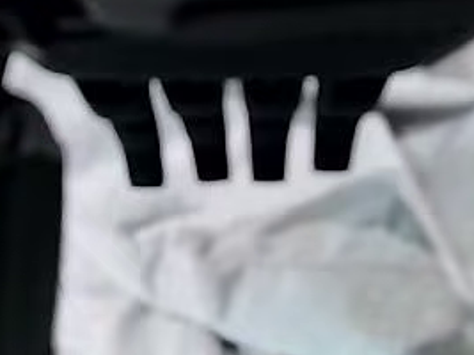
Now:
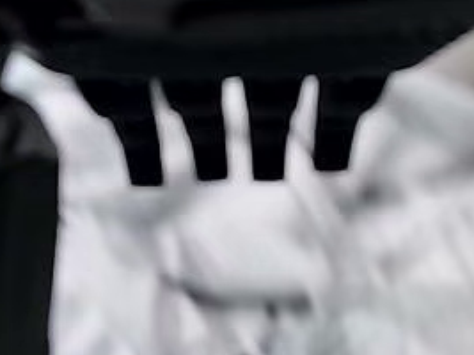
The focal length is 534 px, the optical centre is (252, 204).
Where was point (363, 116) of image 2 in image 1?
on the gripper
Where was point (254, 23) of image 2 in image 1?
on the gripper
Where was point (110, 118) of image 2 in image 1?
on the gripper
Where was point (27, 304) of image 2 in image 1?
on the gripper
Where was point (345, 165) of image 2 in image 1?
on the gripper
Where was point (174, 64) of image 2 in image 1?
on the gripper
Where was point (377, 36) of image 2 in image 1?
on the gripper
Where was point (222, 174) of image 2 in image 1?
on the gripper
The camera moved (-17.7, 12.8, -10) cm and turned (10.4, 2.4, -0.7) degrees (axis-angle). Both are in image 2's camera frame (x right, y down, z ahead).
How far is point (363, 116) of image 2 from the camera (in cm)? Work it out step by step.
Match in image 1: it moves with the camera, so can't triangulate
Estimated depth ~ 13.0 cm
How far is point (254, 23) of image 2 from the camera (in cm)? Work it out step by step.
Match in image 1: it moves with the camera, so can't triangulate
Estimated depth ~ 5.7 cm
